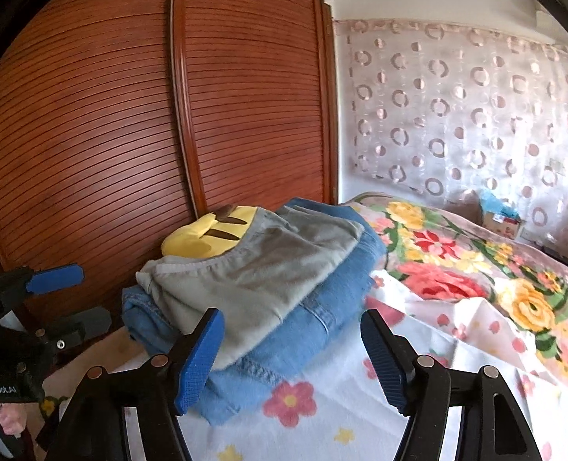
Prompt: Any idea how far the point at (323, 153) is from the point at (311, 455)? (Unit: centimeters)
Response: roughly 132.5 centimeters

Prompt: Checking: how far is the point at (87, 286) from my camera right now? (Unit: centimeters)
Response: Approximately 61.4 centimeters.

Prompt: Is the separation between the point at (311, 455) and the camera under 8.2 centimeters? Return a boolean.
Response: false

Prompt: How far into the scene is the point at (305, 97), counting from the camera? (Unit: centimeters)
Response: Estimated at 109.7 centimeters.

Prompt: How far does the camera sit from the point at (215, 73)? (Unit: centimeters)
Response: About 75.8 centimeters.

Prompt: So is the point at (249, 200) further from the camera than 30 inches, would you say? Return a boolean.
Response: true

